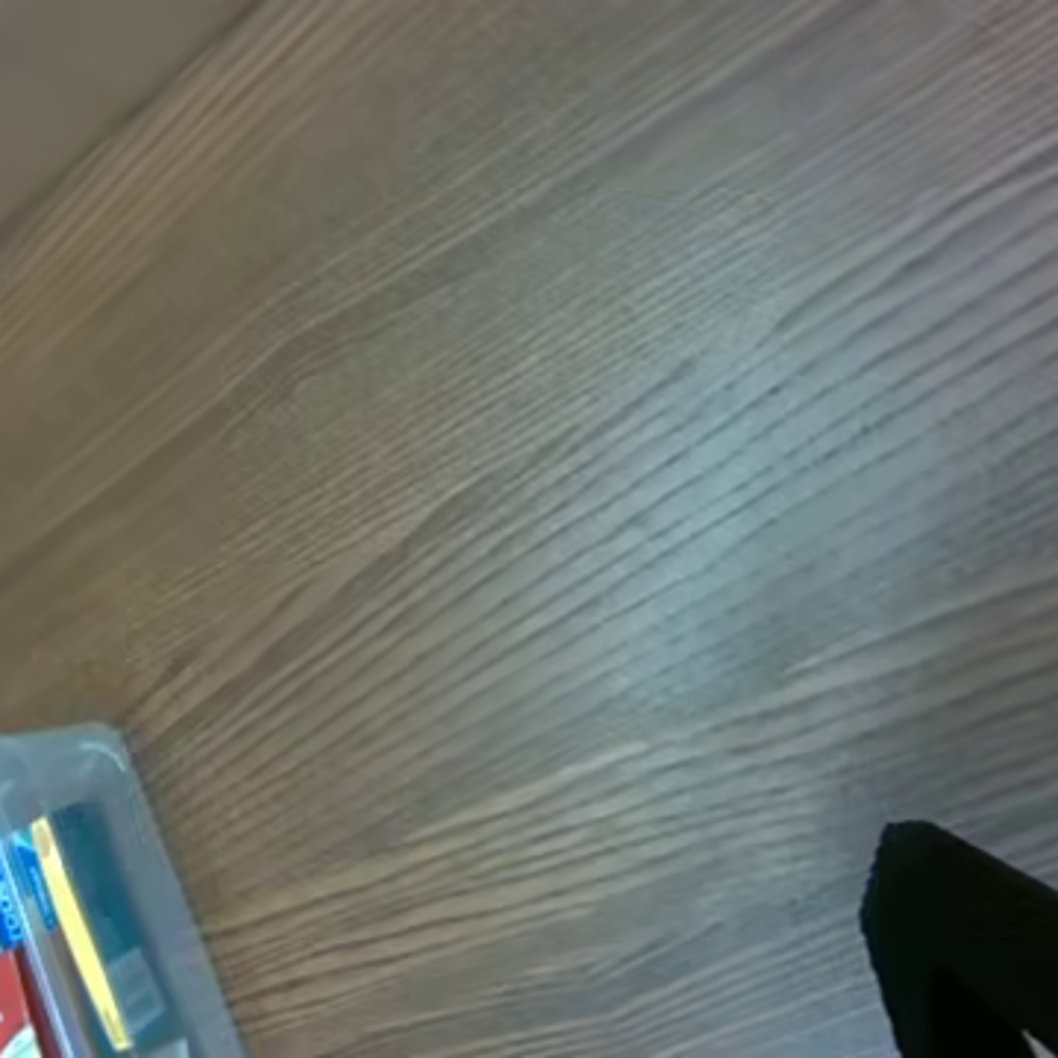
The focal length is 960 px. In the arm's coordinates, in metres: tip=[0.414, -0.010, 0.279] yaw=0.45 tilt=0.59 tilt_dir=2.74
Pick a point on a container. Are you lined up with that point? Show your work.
Container: pixel (124, 985)
Where the gripper would land: (712, 625)
Offset right in the image ≈ -0.251 m
Offset up in the image ≈ -0.175 m
Image right, in the arm's axes = (cos(yaw), sin(yaw)) = (cos(0.45), sin(0.45)) = (0.900, 0.435)
Image up, in the arm's axes = (-sin(yaw), cos(yaw)) = (-0.435, 0.900)
Move = offset right × image right + offset up × image up = -0.251 × (0.900, 0.435) + (-0.175) × (-0.435, 0.900) = (-0.150, -0.267) m
New position = tip + move = (0.414, -0.010) + (-0.150, -0.267) = (0.264, -0.277) m
Length of the move = √((-0.150)² + (-0.267)²) = 0.306 m
Lined up (within 0.02 m)? 0.306 ≥ 0.02, so no
